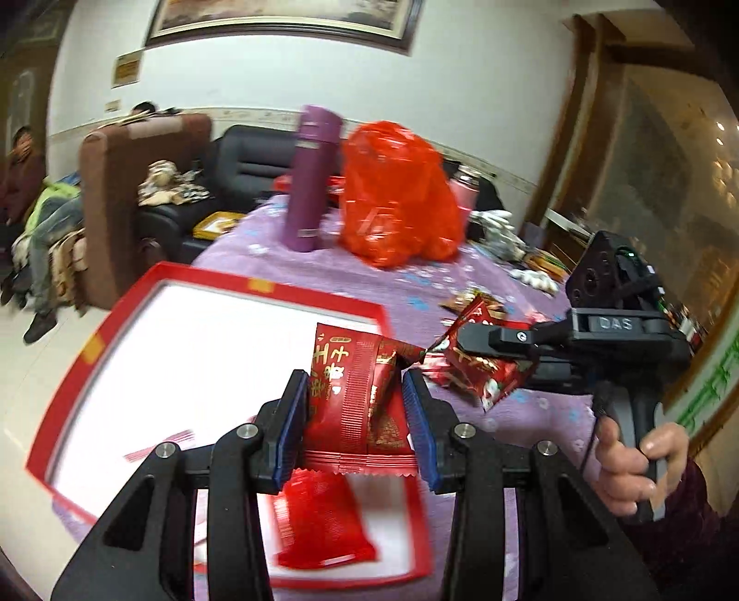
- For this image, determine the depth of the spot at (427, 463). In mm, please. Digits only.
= 71
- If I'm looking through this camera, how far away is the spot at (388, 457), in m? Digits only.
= 0.096
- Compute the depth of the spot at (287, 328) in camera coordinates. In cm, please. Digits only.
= 28.1
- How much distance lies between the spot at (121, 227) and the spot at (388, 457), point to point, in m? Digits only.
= 1.415
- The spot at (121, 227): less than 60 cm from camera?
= no
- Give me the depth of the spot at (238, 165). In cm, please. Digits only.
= 139.3
